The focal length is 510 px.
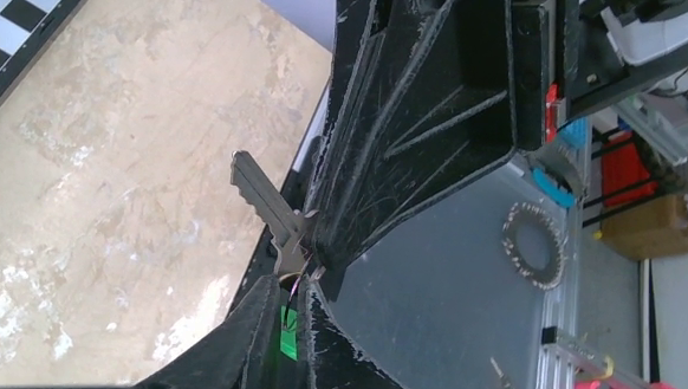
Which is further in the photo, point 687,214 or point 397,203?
point 687,214

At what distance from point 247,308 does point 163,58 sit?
0.61 m

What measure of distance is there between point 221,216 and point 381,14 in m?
0.50

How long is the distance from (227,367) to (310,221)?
0.224 feet

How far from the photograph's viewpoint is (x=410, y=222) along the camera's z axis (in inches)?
30.68

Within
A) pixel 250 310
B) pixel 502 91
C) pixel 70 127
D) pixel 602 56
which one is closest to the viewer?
pixel 250 310

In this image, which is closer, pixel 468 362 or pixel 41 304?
pixel 41 304

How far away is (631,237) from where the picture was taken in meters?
2.54

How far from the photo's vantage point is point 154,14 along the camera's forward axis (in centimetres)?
66.4

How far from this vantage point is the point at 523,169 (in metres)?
0.99

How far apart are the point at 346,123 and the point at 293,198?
53.4 centimetres

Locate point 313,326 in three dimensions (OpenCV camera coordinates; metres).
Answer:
(-0.006, 0.027, 0.102)

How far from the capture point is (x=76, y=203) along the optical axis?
1.729ft

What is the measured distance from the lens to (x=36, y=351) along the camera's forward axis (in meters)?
0.46

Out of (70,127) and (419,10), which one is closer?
(419,10)

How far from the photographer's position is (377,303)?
69.4cm

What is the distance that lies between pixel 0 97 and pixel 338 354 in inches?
22.35

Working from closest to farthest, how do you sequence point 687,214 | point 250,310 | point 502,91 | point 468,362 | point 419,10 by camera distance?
point 250,310
point 419,10
point 502,91
point 468,362
point 687,214

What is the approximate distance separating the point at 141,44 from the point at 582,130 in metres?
0.93

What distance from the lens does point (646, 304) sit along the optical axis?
2.59 m

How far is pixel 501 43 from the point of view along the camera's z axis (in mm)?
157

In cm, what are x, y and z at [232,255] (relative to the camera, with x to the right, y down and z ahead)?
(-13.6, 7.4, 60.9)

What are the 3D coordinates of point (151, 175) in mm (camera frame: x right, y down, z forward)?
(-227, -22, 586)
